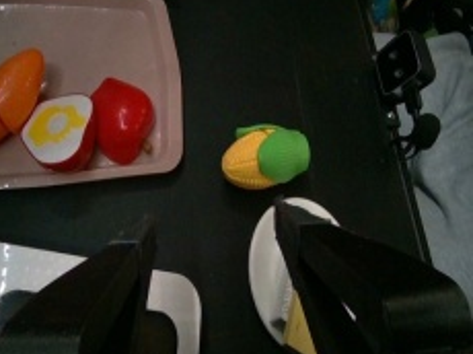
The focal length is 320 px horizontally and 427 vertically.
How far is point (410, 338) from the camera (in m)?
0.071
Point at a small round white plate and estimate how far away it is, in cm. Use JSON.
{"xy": [270, 285], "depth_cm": 28.1}
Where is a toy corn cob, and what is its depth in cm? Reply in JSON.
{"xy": [262, 157], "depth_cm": 27.4}
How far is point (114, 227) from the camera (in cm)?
27.8
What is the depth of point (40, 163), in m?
0.248
